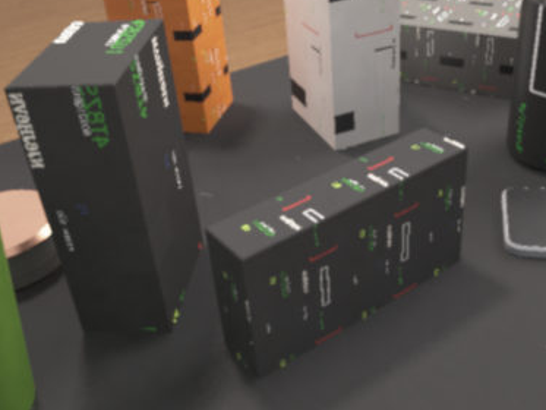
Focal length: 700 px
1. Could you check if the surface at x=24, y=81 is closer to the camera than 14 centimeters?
No
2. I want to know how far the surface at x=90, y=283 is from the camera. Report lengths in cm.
41.0 centimeters
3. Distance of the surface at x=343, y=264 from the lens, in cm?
38.8 centimeters
